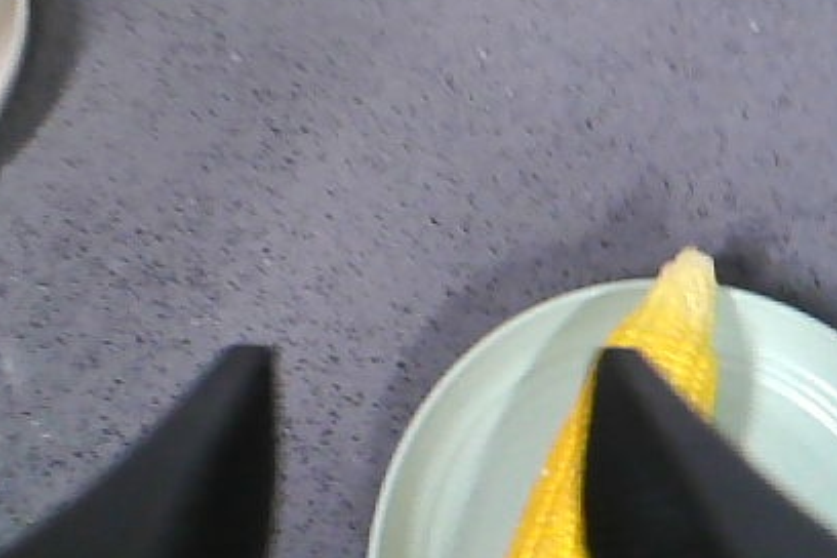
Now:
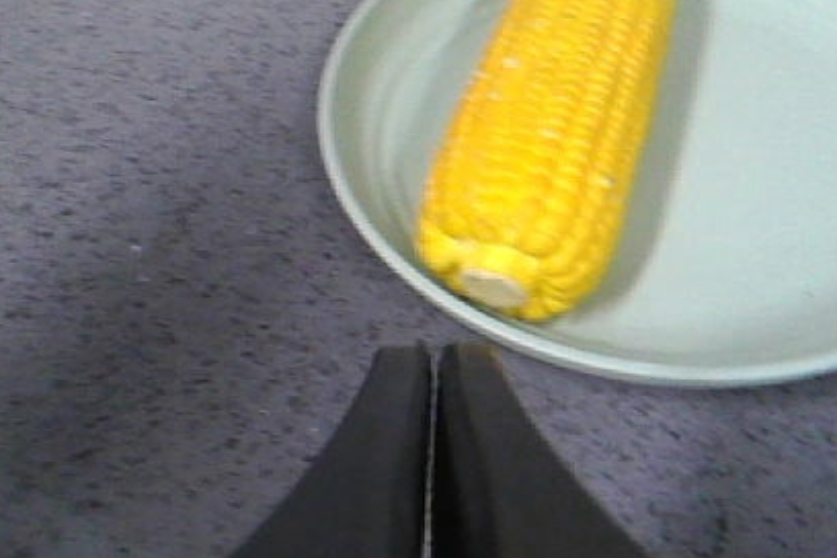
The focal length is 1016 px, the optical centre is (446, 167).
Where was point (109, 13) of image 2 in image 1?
[196, 320]
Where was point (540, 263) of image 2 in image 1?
out of view
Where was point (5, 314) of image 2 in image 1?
out of view
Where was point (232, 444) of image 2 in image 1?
out of view
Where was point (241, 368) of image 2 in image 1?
out of view
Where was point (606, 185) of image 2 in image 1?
out of view
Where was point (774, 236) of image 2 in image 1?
out of view
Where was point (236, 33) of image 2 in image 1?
[307, 361]
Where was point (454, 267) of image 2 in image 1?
out of view
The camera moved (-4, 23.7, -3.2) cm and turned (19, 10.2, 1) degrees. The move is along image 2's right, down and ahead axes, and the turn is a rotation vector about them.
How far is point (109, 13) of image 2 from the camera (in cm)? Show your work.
Match in image 1: (196, 320)
Lens distortion: small
Corrected for the turn = (196, 320) rotated by (-19, -10.2, -1) degrees = (-46, 730)
Disparity in y = 730 − 13 = 717 px
Pixels from centre = 730 − 167 = 563 px
Depth = (focal length × move down − pixels from centre × move ahead) / disparity = (1016 × 23.7 − 563 × (-3.2)) / 717 = (24079.2 − (-1801.6)) / 717 = 25880.8 / 717 = 36.1 cm
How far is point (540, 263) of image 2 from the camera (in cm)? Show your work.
Match in image 1: out of view, so can't triangulate
Depth ≈ 24.4 cm
